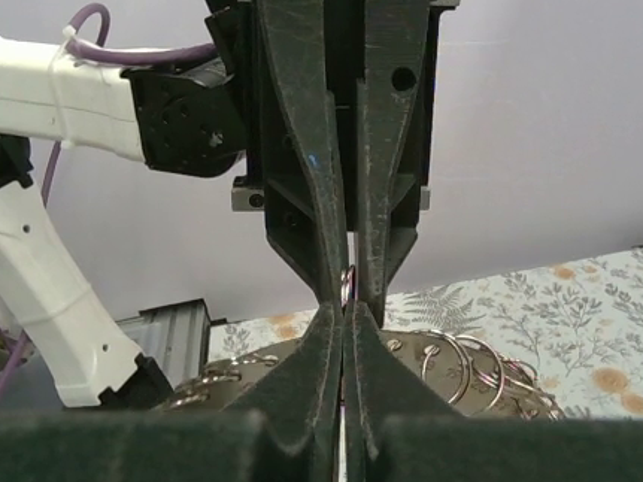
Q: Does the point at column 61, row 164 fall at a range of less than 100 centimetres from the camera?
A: Yes.
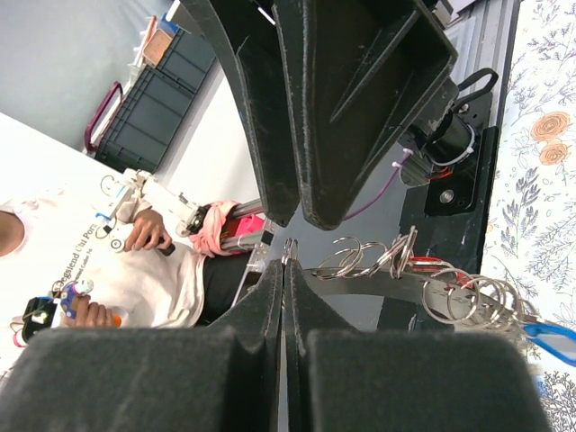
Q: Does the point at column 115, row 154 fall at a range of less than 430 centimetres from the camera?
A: Yes.
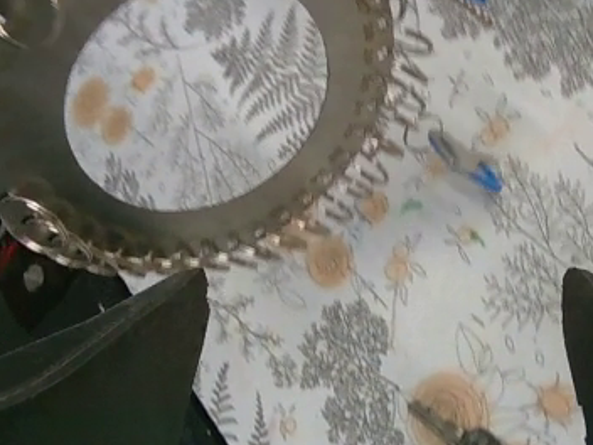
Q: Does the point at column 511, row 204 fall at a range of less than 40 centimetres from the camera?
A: Yes.
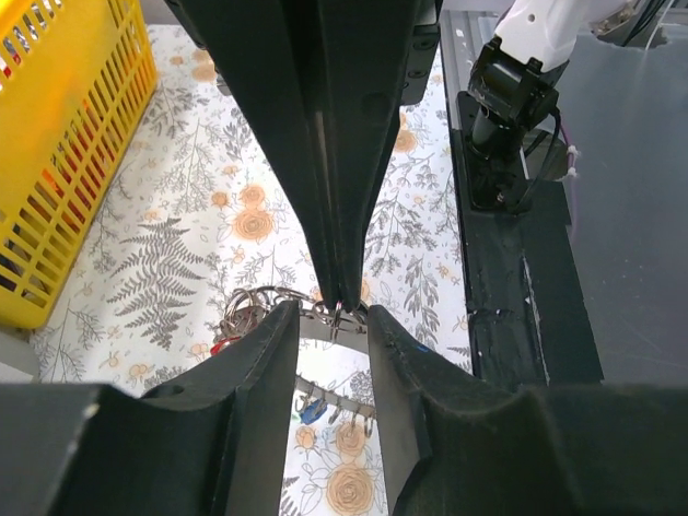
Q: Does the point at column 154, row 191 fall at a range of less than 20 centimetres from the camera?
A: No.
